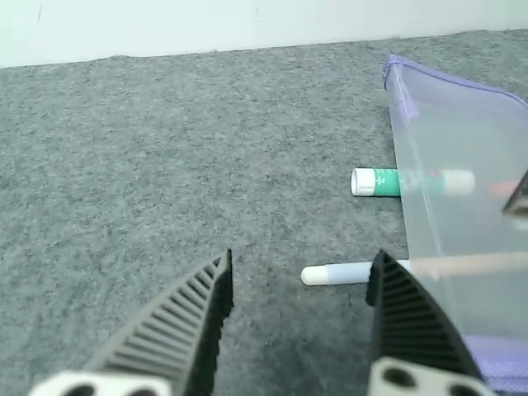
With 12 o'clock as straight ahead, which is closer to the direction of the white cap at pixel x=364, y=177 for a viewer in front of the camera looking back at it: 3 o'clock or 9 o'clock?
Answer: 9 o'clock
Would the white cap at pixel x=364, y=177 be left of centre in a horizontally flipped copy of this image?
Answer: Yes
